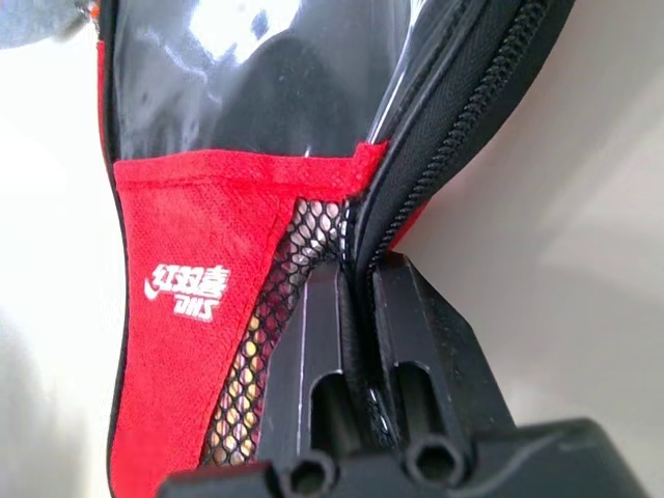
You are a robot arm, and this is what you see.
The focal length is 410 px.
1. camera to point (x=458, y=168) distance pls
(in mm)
It's roughly 82 mm from the lens.
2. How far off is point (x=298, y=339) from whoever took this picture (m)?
Roughly 0.070 m.
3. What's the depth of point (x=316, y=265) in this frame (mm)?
97 mm or so.
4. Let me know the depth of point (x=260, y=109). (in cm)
Around 11.1 cm.
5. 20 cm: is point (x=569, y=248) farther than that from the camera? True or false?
false
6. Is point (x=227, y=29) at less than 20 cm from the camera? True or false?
true
